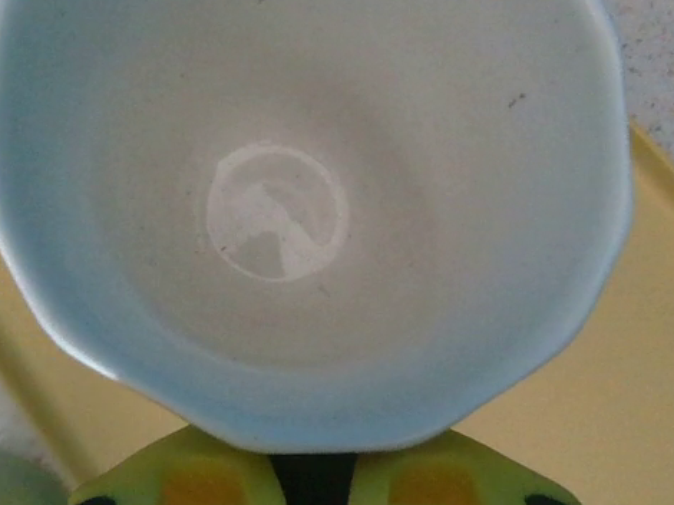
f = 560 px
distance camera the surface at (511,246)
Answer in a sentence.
I'd estimate 8.9 cm.
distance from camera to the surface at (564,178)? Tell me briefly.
Roughly 8.1 cm from the viewpoint.
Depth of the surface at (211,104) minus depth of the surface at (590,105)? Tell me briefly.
4.2 cm, approximately.
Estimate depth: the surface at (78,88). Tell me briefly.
About 8.1 cm from the camera.
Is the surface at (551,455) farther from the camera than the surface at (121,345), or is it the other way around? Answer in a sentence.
The more distant is the surface at (551,455).
